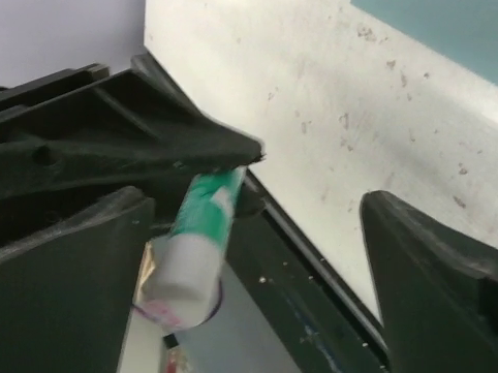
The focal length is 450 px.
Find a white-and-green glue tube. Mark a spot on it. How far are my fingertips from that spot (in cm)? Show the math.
Where the fingertips would meet: pixel (254, 196), depth ≈ 14.9 cm
White-and-green glue tube: pixel (180, 289), depth ≈ 13.3 cm
Forward = object depth - fingertip depth = 13.3 - 14.9 = -1.6 cm
Right of the fingertips ≈ -2.2 cm
Down from the fingertips ≈ 2.6 cm
Straight-line distance = √(forward² + right² + down²) = √((-1.6)² + (-2.2)² + 2.6²) = 3.8 cm
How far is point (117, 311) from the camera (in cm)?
11.8
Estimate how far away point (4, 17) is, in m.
0.673
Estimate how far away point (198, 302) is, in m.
0.134
